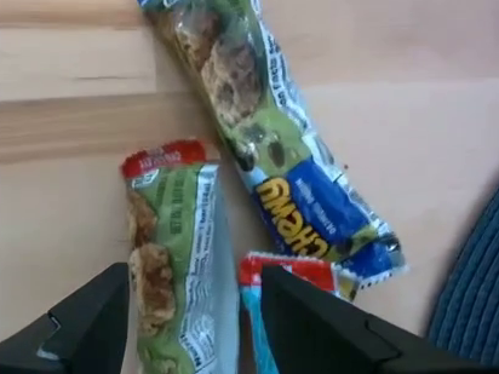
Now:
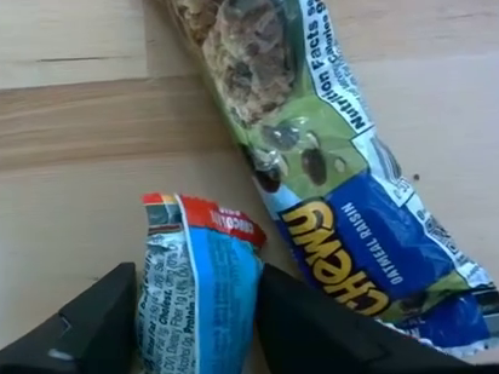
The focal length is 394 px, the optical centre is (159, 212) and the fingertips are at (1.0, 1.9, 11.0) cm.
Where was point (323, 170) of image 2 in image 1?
[283, 157]
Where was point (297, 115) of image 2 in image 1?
[264, 120]
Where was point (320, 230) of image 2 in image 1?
[281, 197]
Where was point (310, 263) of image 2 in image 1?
[275, 222]
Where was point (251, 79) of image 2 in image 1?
[233, 95]
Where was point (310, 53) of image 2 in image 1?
[272, 79]
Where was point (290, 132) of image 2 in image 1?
[259, 131]
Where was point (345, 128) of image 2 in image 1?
[296, 130]
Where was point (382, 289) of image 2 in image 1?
[323, 238]
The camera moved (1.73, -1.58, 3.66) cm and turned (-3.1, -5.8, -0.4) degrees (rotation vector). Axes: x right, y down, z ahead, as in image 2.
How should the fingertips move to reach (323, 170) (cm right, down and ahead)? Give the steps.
Match in image 1: (283, 157)
Lens distortion: small
Corrected for the turn = (283, 157) rotated by (3.1, 5.8, 0.4) degrees = (330, 134)
Parallax in y = 134 - 170 = -36 px
Pixels from centre = 134 - 212 = -78 px
Depth = (focal length * move down - pixels from centre * move ahead) / parallax = (394 * (-1.58) - (-78) * 3.66) / (-36) = (-622.52 - (-285.48)) / (-36) = -337.04 / (-36) = 9.4 cm
Right of the camera = (x - centre x) * depth / focal length = (323 - 159) * 9.4 / 394 = 3.9 cm
Down from the camera = (y - centre y) * depth / focal length = (170 - 212) * 9.4 / 394 = -1.0 cm
Offset = (right, down, depth) - fingertips = (3.9, -1.0, 9.4) - (1.0, 1.9, 11.0) = (2.9, -2.9, -1.6) cm
Between the fingers? no
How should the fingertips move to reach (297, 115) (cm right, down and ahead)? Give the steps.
Match in image 1: (264, 120)
Lens distortion: small
Corrected for the turn = (264, 120) rotated by (3.1, 5.8, 0.4) degrees = (311, 95)
Parallax in y = 95 - 115 = -20 px
Pixels from centre = 95 - 212 = -117 px
Depth = (focal length * move down - pixels from centre * move ahead) / parallax = (394 * (-1.58) - (-117) * 3.66) / (-20) = (-622.52 - (-428.22)) / (-20) = -194.3 / (-20) = 9.7 cm
Right of the camera = (x - centre x) * depth / focal length = (297 - 159) * 9.7 / 394 = 3.4 cm
Down from the camera = (y - centre y) * depth / focal length = (115 - 212) * 9.7 / 394 = -2.4 cm
Offset = (right, down, depth) - fingertips = (3.4, -2.4, 9.7) - (1.0, 1.9, 11.0) = (2.4, -4.3, -1.3) cm
Between the fingers? no
